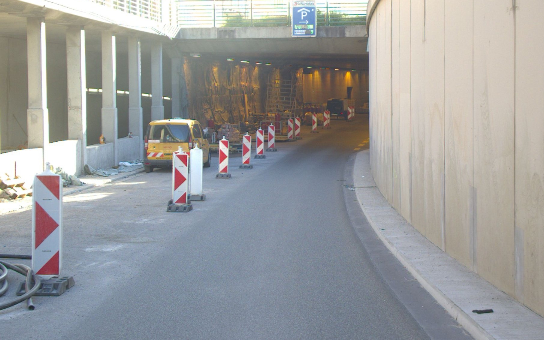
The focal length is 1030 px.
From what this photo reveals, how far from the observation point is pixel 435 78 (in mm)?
14816

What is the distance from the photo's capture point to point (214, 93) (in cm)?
5364

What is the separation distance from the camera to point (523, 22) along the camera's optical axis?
911 cm

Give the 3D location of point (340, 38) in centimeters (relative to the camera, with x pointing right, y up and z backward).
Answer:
(300, 576, -4527)

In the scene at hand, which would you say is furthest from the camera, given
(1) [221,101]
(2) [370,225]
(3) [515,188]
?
(1) [221,101]

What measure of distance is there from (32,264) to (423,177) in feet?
22.8

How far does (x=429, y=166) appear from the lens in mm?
15757

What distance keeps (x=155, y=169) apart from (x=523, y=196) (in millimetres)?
26939

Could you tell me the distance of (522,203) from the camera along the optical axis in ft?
30.2

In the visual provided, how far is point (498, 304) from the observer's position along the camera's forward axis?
9.33m

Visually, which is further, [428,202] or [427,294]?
[428,202]

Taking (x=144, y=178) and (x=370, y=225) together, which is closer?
(x=370, y=225)

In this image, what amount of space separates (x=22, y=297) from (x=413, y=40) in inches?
396

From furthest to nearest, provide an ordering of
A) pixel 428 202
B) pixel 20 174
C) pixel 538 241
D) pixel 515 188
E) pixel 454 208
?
1. pixel 20 174
2. pixel 428 202
3. pixel 454 208
4. pixel 515 188
5. pixel 538 241

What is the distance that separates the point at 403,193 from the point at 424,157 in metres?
4.55

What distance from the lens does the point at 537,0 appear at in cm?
855

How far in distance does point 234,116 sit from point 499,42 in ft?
159

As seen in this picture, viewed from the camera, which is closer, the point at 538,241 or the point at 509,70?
the point at 538,241

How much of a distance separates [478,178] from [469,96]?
1.05 meters

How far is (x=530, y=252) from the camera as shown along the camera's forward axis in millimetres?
8996

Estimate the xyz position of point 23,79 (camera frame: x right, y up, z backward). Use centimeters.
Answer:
(-957, 348, -3954)

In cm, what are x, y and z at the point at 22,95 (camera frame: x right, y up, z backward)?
(-961, 284, -3948)

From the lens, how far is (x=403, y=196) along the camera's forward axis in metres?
21.2
